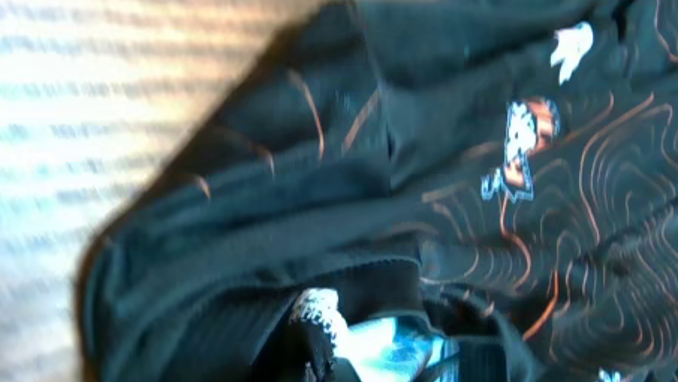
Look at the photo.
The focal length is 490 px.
Can you tell how far point (x=618, y=113) is from the camera?
Close to 31.4 centimeters.
Check which of point (x=8, y=316) and point (x=130, y=39) is farther from the camera.
Point (x=130, y=39) lies farther out.
What's the depth of point (x=29, y=2) in this frame?
Around 9.6 centimeters.
Which one is closer up, point (x=243, y=179) or point (x=15, y=273)?
Going with point (x=15, y=273).
